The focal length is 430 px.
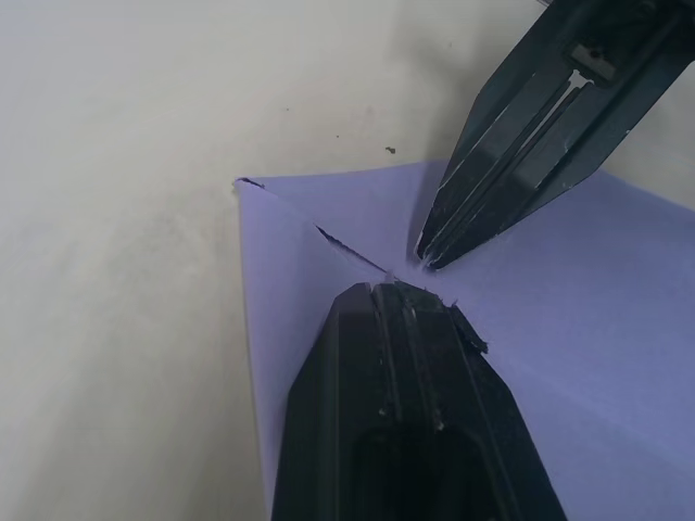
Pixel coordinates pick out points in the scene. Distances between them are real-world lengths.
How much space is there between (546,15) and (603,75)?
0.75 inches

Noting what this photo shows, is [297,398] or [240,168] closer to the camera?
[297,398]

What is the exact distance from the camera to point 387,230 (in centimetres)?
10.6

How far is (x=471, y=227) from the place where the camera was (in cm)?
9.7

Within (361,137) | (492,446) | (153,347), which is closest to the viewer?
(492,446)

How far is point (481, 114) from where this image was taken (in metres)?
0.097

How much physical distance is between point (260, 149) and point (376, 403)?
83 millimetres

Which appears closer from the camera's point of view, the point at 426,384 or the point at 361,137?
the point at 426,384

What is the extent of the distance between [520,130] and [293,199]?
54 mm

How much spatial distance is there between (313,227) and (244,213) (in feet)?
0.053

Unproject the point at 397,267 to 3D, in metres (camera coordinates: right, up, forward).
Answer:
(0.012, -0.002, 0.103)

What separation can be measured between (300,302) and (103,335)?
0.041 m

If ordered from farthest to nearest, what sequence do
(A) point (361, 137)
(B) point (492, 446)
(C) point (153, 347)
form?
(A) point (361, 137) → (C) point (153, 347) → (B) point (492, 446)

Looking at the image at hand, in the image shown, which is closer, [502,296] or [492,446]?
[492,446]

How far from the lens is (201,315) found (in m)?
0.091

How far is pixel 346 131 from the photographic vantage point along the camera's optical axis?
0.414 ft

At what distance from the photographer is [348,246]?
10.2 centimetres

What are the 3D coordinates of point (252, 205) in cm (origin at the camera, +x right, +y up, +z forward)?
(-2.2, 1.3, 10.0)

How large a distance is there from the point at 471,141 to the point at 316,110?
53 millimetres

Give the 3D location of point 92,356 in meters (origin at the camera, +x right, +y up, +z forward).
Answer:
(-0.051, -0.019, 0.084)

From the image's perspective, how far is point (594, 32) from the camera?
0.300 feet

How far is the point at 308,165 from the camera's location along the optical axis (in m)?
0.117

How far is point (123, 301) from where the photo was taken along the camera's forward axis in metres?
0.090
